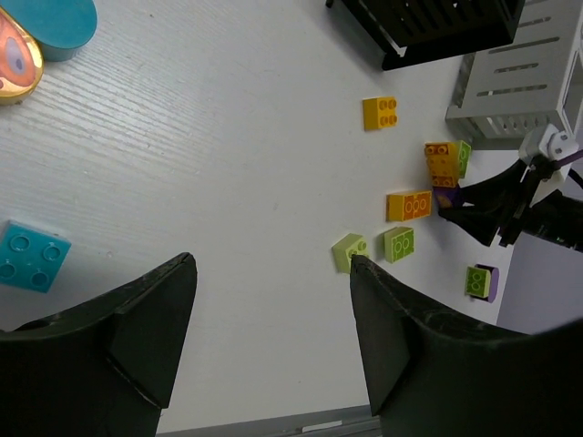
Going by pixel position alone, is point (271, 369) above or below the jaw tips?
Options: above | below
below
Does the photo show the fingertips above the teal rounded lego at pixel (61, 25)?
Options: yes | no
no
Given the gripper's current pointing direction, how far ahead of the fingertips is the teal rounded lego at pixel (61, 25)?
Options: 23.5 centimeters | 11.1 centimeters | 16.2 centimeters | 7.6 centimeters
11.1 centimeters
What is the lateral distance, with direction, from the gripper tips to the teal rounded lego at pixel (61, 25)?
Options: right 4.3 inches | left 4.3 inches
left 4.3 inches
